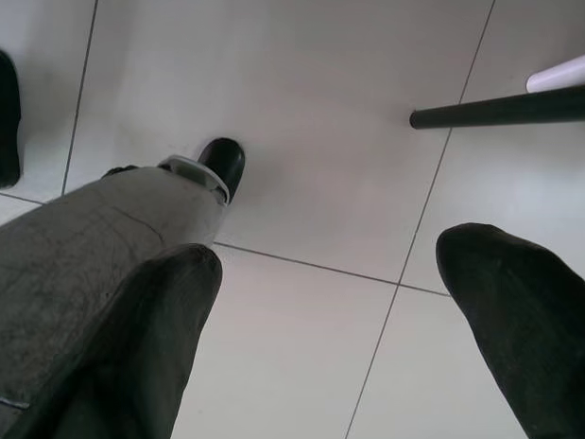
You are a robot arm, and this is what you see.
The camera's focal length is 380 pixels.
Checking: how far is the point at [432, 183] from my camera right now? 62.8cm.
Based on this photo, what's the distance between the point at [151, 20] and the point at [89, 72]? 11.4cm.
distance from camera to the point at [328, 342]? 70.9cm.
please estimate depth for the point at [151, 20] 53.0cm.
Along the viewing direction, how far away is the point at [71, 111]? 56.0cm.
